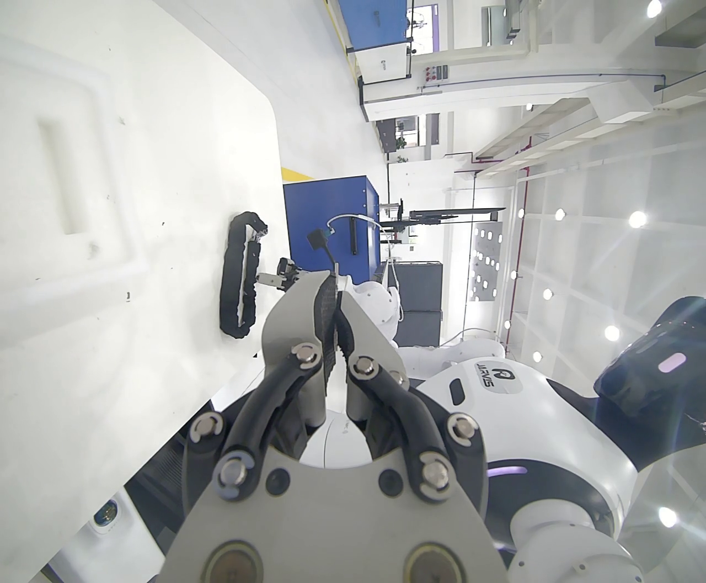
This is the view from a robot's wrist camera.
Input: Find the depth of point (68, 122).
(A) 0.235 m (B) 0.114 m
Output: (A)
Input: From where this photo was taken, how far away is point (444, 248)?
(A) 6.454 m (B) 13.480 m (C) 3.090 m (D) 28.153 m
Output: (A)
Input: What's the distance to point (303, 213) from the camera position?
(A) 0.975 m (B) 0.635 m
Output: (A)
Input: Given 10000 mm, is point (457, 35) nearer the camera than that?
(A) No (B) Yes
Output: (B)
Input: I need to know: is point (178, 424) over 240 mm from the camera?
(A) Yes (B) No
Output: (A)
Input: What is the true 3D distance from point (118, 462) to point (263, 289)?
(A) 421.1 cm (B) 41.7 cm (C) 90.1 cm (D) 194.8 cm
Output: (B)
